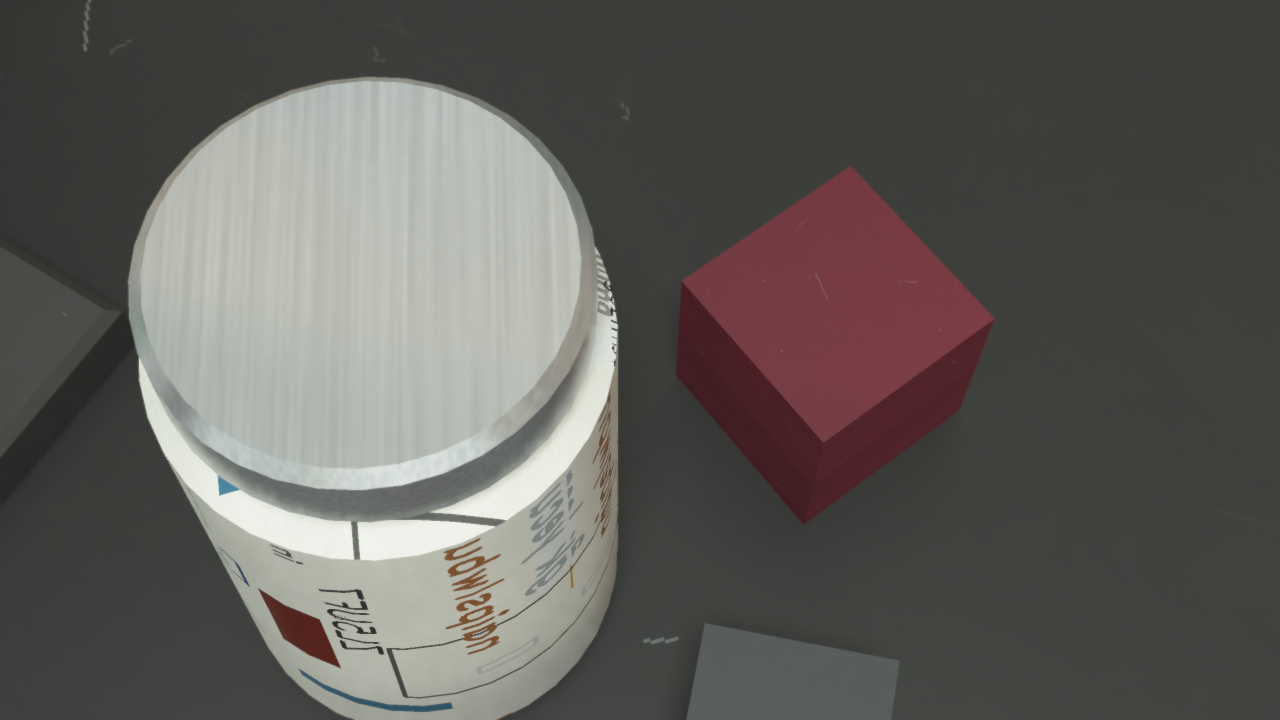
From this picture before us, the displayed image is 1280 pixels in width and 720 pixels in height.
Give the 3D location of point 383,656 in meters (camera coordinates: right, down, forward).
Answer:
(-0.039, 0.045, 0.293)

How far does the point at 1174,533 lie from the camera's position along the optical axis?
0.36 m

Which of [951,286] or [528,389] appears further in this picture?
[951,286]

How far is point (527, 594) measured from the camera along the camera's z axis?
28.8 cm

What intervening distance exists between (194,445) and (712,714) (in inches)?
4.00

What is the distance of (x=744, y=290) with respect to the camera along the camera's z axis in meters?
0.34

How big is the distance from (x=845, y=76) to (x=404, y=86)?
0.514 feet

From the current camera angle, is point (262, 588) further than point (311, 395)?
Yes

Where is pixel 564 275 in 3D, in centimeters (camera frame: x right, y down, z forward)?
(-1.0, -1.1, 25.1)

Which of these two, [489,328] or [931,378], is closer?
[489,328]

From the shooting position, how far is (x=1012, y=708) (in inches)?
13.48

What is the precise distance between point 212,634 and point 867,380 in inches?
4.89

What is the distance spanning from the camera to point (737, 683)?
0.31 metres

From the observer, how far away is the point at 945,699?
343mm

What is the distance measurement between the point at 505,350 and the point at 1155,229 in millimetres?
184

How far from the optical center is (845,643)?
347 mm

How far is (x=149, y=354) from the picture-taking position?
24.6 cm
